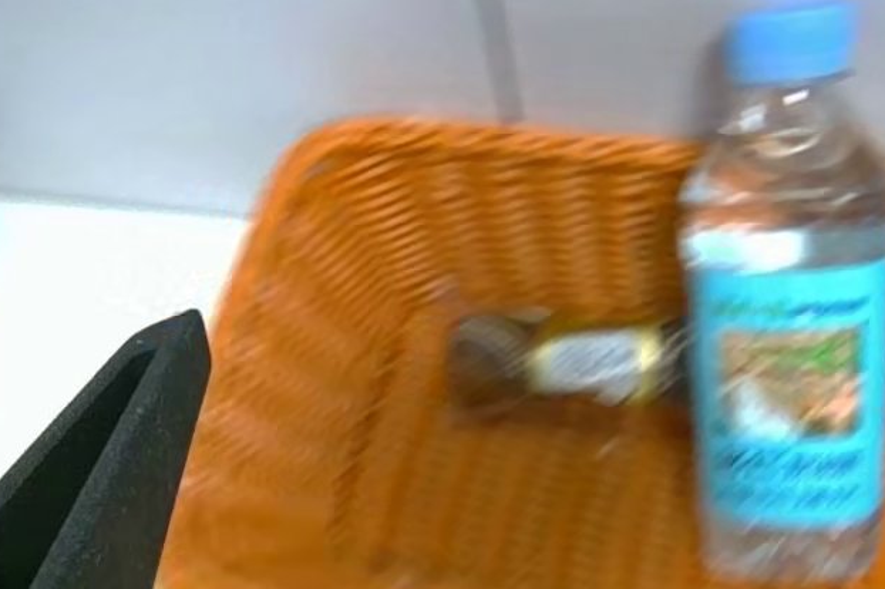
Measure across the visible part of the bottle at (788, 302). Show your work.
True span ≈ 19.3 cm
Edge pixels: (788, 9), (788, 581)
Span in pixels = 581 - 9 = 572 px
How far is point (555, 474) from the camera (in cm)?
37.4
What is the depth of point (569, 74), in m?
0.33
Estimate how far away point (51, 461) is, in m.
0.09
